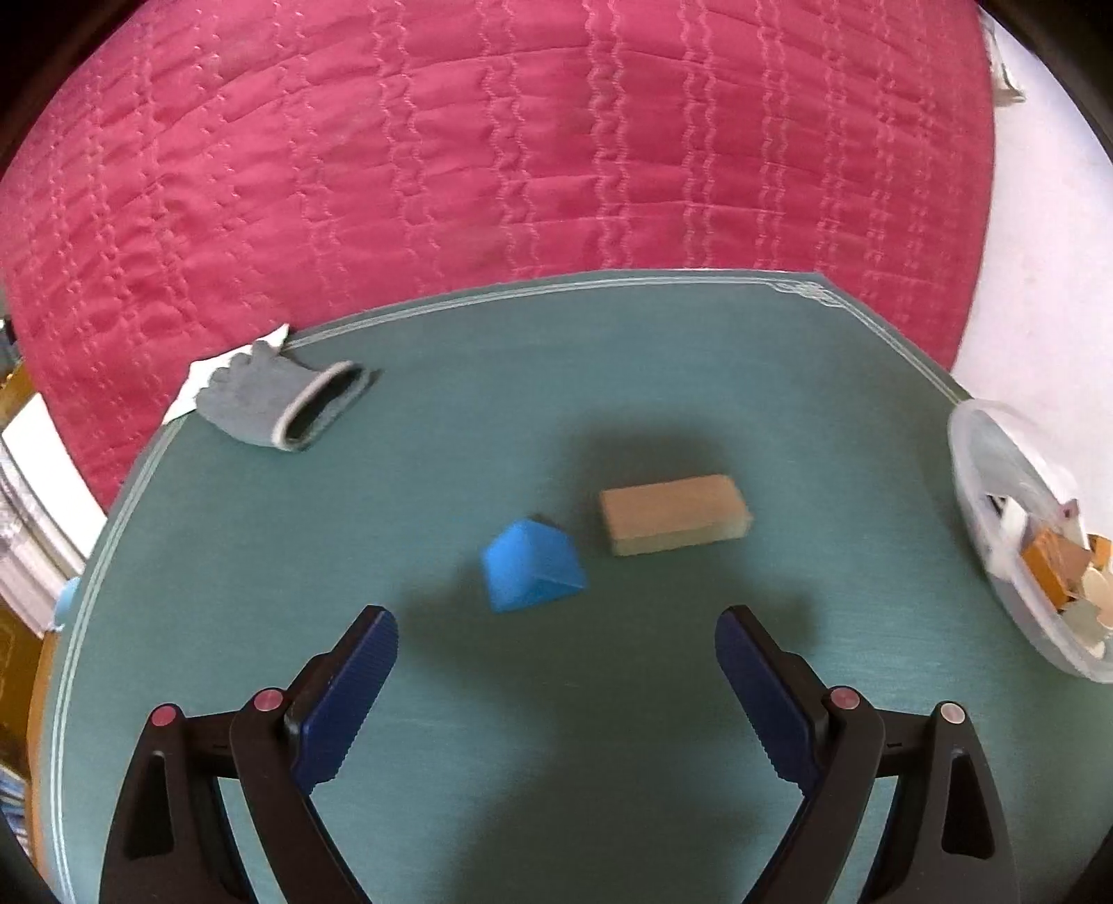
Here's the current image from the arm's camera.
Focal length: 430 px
range to the green table @ (418, 696) ... 13.8 cm.
the blue wedge block @ (533, 564) width ... 4.0 cm.
depth of the pink quilted bedspread @ (487, 138) ... 30.7 cm.
the blue wedge block @ (533, 564)–the tan rectangular block @ (677, 514) distance ... 6.3 cm.
